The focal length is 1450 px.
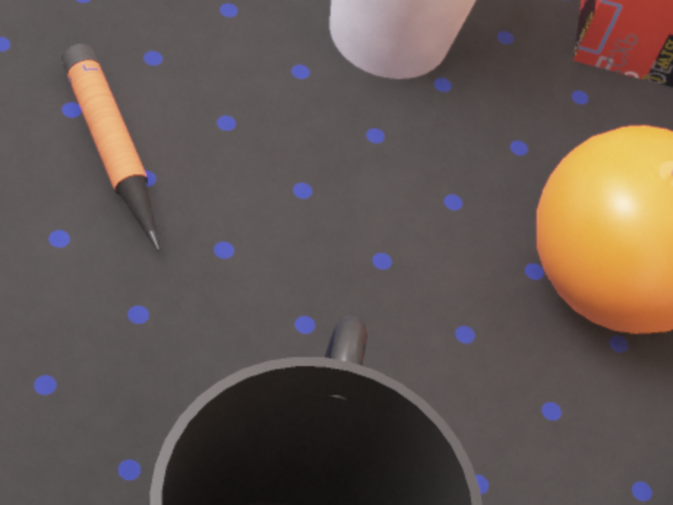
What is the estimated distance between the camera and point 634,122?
0.627 meters

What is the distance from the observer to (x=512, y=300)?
1.853 ft

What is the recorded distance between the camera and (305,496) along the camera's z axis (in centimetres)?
49.1

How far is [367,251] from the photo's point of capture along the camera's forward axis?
566 mm

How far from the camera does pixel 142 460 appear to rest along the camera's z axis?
0.502 m

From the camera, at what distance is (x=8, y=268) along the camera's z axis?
0.535 metres

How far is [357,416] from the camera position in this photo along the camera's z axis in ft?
1.438

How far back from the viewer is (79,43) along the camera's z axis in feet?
1.963
